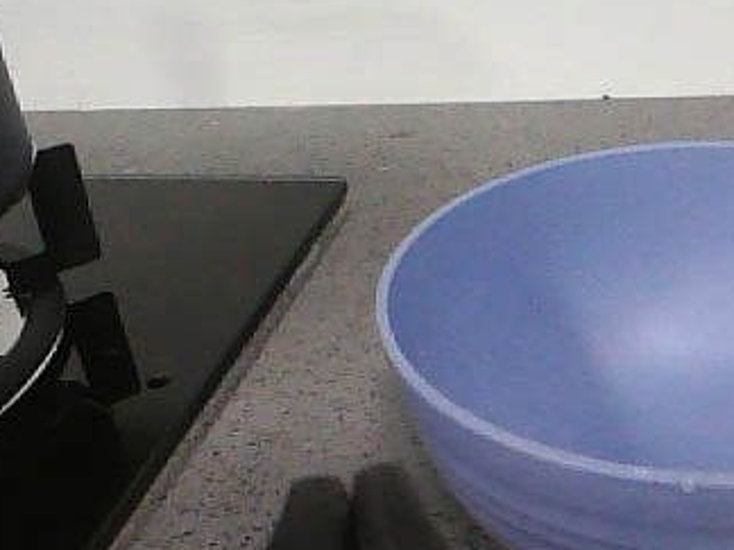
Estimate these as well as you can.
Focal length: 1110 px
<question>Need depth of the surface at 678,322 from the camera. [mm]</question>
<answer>About 335mm.</answer>
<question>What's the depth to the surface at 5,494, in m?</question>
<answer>About 0.330m.</answer>
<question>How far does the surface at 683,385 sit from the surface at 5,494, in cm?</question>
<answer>About 20.1cm.</answer>
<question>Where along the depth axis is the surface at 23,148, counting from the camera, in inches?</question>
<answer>About 14.7in.</answer>
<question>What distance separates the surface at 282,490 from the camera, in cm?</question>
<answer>About 32.5cm.</answer>
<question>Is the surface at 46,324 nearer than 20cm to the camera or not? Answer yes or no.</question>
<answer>No.</answer>
